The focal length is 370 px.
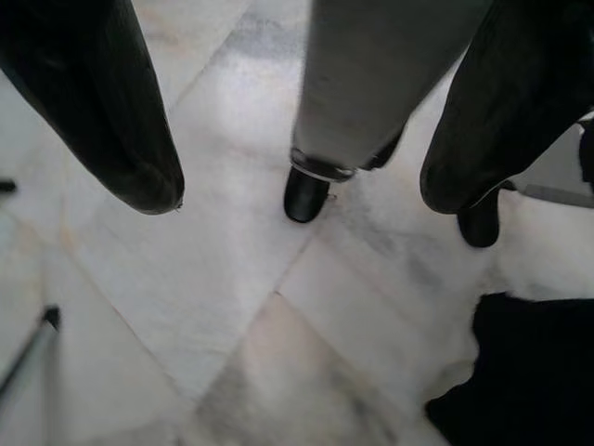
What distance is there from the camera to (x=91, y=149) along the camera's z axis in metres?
0.067

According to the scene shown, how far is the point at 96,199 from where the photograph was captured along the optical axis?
604mm

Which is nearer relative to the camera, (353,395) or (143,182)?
(143,182)

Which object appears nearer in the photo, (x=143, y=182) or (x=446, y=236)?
(x=143, y=182)

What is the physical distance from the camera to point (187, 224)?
60.3 centimetres

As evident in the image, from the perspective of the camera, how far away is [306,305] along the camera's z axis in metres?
0.598

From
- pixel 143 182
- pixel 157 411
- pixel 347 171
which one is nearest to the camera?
pixel 143 182

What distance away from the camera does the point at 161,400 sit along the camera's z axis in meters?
0.576

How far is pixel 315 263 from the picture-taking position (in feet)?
1.985

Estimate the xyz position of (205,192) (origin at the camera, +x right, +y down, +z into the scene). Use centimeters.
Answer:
(-14.9, -5.6, 60.8)

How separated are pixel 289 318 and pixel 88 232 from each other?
1.145 feet

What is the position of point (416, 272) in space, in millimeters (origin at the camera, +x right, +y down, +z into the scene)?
(193, 74, 609)

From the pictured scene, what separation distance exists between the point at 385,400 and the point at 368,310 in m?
0.142

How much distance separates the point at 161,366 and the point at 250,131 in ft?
1.313

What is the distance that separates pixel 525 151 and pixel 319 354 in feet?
1.849

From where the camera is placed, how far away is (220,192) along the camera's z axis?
1.998 ft

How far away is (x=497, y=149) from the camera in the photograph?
7.2cm

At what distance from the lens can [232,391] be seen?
0.582 meters

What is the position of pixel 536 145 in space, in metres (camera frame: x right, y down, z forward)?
(0.044, -0.015, 0.069)

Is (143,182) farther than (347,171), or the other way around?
(347,171)

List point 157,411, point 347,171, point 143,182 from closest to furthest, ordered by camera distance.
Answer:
point 143,182, point 347,171, point 157,411

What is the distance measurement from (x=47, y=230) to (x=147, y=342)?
0.787 feet

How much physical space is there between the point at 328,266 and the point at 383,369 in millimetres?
186
